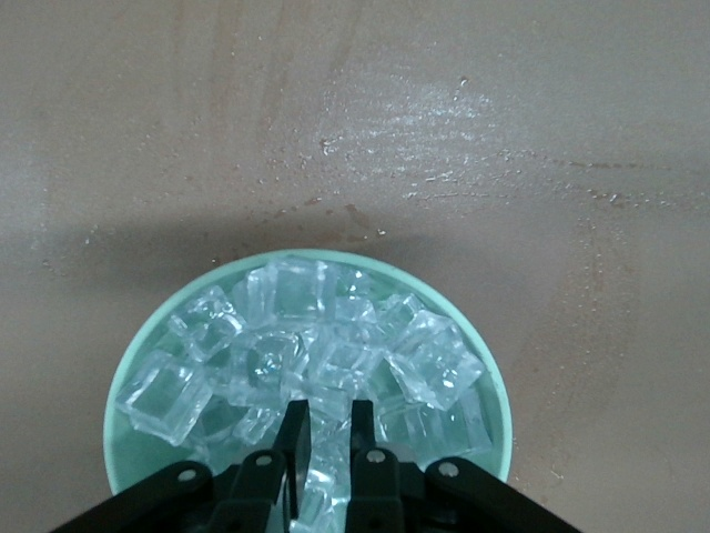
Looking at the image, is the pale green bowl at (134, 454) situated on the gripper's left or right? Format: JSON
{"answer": "left"}
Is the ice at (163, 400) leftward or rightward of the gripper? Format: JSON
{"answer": "left"}
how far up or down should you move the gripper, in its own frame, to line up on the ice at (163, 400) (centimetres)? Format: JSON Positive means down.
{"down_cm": -1.7}
